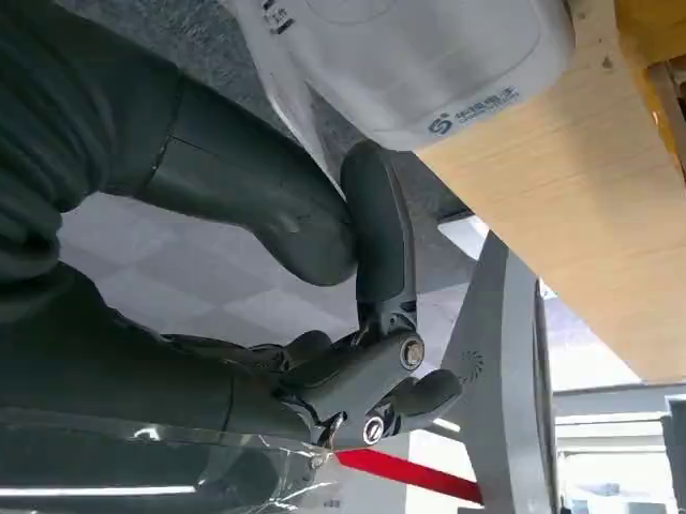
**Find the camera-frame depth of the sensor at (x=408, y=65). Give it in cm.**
~15.7 centimetres.

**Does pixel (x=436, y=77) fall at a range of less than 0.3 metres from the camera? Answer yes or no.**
Yes.

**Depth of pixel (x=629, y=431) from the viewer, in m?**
~3.163 metres.

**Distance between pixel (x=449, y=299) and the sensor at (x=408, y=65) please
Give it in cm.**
~201.2 centimetres.

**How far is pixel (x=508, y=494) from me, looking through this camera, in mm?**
~1041 millimetres.

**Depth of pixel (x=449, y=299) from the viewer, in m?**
~2.097 metres.

